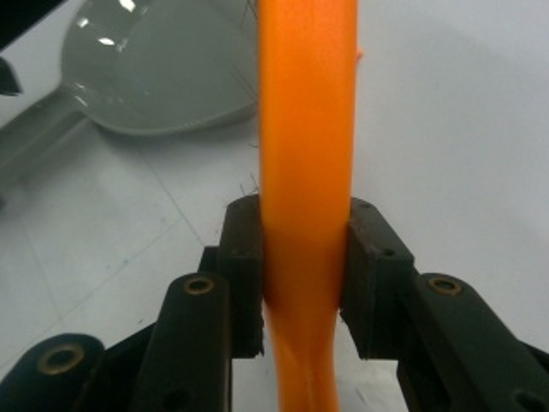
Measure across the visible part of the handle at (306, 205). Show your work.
Physical span ~ 2.1 cm
Opposite edges: (259, 206), (349, 205)
Apparent span = sqrt((349 - 259)**2 + (206 - 205)**2) = 90 px
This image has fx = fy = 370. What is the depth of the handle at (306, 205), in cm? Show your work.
Depth = focal length * physical span / apparent span = 370 * 2.1 / 90 = 8.6 cm
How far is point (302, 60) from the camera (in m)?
0.08
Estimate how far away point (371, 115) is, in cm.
20.1
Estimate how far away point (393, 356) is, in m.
0.08
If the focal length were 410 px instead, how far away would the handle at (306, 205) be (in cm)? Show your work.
Depth = focal length * physical span / apparent span = 410 * 2.1 / 90 = 9.6 cm
